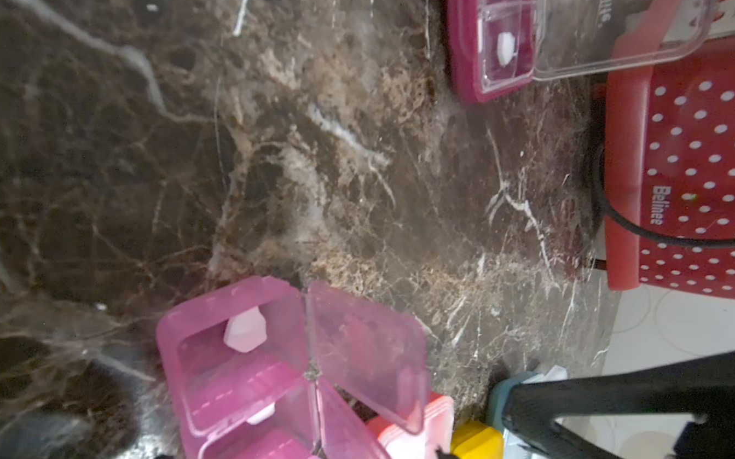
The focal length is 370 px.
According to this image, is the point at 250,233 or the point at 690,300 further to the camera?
the point at 690,300

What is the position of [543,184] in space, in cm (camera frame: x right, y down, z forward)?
(12.8, -3.0, 31.0)

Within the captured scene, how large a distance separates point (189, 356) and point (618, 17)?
0.23m

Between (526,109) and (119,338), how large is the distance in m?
0.26

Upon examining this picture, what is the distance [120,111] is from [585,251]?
1.520 ft

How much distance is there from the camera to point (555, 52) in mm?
221

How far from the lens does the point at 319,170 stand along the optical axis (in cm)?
13.2

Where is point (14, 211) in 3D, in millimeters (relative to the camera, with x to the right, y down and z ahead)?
(-74, -4, 66)

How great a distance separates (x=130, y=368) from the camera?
0.09m

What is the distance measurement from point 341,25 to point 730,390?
15.8cm

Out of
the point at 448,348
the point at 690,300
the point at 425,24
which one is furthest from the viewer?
the point at 690,300

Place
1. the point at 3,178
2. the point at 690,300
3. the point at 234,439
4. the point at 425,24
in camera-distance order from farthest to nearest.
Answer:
the point at 690,300 > the point at 425,24 > the point at 234,439 > the point at 3,178

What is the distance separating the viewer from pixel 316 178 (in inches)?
5.17

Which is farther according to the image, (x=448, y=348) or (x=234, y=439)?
(x=448, y=348)

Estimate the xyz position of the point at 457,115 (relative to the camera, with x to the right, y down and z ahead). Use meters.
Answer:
(0.042, -0.052, 0.201)

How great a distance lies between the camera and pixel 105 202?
7.9 cm

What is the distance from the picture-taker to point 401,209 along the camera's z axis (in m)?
0.17

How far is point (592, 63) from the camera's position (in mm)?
215

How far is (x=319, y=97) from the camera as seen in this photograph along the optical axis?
12.9cm

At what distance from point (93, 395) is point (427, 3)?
181 millimetres

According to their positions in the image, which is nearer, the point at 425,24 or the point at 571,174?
the point at 425,24

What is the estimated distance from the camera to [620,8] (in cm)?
20.6

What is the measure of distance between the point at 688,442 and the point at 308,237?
145 millimetres
